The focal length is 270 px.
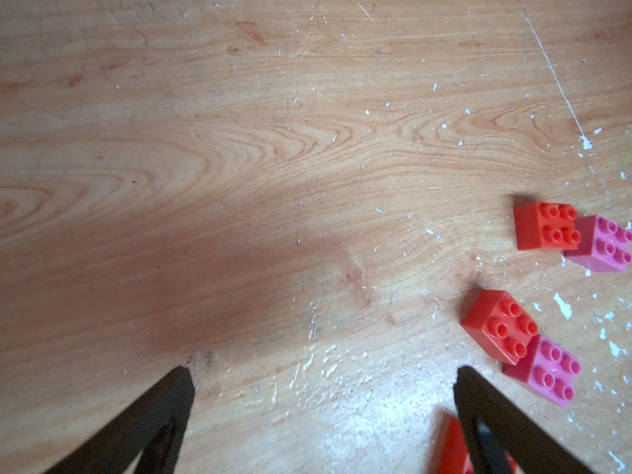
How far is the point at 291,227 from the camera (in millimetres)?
171

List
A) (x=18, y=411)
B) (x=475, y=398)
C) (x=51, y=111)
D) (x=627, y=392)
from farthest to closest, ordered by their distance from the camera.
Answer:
(x=627, y=392) > (x=51, y=111) > (x=18, y=411) > (x=475, y=398)

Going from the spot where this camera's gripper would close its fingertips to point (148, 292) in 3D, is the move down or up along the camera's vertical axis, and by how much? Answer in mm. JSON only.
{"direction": "up", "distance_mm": 19}

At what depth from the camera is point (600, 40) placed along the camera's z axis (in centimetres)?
25.1

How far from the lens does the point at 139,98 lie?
16.6 centimetres

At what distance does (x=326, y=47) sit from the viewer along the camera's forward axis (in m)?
0.195

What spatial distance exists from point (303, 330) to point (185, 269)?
0.078 m

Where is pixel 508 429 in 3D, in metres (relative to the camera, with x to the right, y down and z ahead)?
(0.049, 0.046, 0.068)

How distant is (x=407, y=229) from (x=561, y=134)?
0.565ft

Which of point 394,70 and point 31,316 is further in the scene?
point 394,70

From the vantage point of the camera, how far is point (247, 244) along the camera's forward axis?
164 mm

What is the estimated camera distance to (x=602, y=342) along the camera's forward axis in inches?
7.92

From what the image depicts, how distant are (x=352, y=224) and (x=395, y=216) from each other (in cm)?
3.2

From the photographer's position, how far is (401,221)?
185 millimetres

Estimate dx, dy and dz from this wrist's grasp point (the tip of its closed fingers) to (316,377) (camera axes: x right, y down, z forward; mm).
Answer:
(-1, 30, 64)

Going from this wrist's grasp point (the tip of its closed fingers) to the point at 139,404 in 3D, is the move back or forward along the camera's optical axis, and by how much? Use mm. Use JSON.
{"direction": "back", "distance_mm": 20}

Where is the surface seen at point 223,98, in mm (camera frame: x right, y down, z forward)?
(-61, -86, 175)

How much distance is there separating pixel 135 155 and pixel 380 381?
198mm

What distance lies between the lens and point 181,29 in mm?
177

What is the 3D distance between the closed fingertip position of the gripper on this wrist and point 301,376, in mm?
70

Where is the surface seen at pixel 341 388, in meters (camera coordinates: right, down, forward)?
(0.016, 0.086, 0.162)

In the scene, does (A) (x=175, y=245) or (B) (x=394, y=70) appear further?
(B) (x=394, y=70)

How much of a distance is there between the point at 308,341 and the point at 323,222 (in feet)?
0.230

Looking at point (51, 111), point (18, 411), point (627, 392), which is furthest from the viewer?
point (627, 392)

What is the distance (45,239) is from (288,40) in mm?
191

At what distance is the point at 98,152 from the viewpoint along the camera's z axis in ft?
0.515

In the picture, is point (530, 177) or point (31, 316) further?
point (530, 177)
